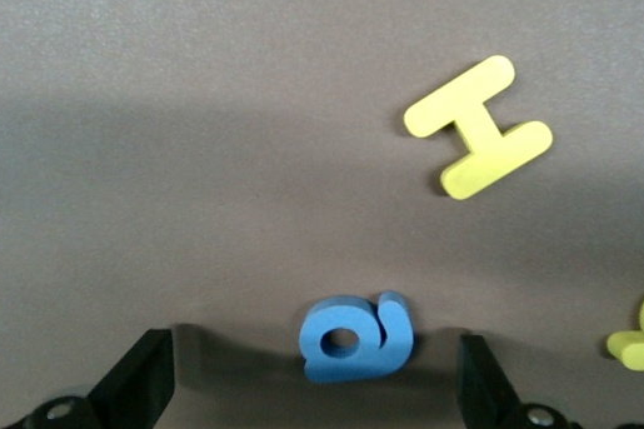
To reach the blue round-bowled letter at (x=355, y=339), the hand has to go right.
